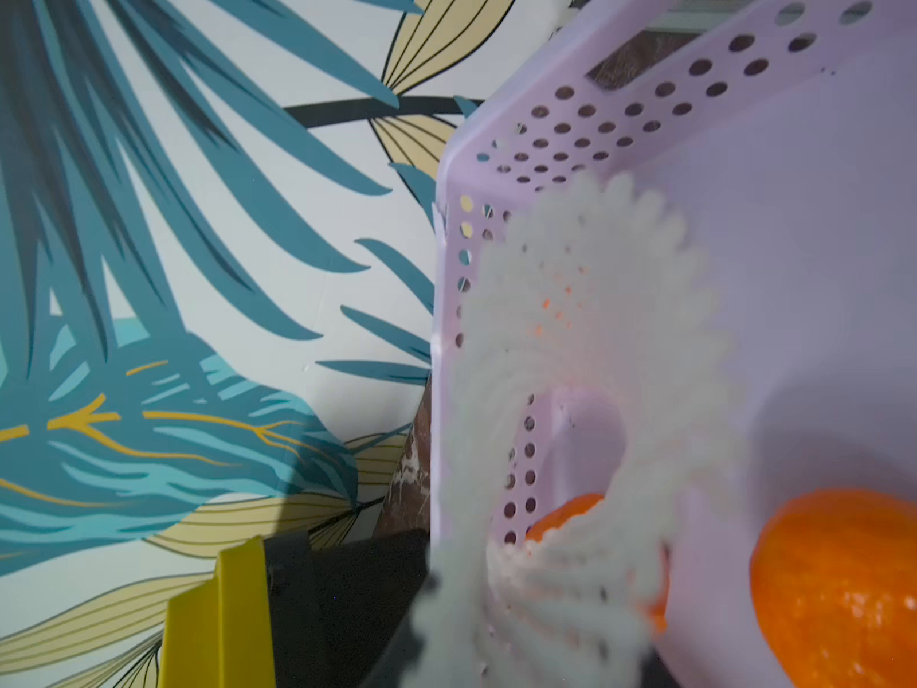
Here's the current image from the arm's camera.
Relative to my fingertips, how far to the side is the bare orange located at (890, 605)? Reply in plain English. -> Measured sideways from the fingers, the position of the bare orange located at (890, 605) is 9.5 cm to the right.
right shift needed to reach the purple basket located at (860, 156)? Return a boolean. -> true
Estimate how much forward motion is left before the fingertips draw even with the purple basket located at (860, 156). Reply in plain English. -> The approach depth from the fingertips to the purple basket located at (860, 156) is about 9.4 cm.
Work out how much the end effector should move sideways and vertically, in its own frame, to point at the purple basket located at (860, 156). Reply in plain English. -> To center the purple basket located at (860, 156) on the tool axis, the gripper moves 12.5 cm to the right and 8.0 cm up.
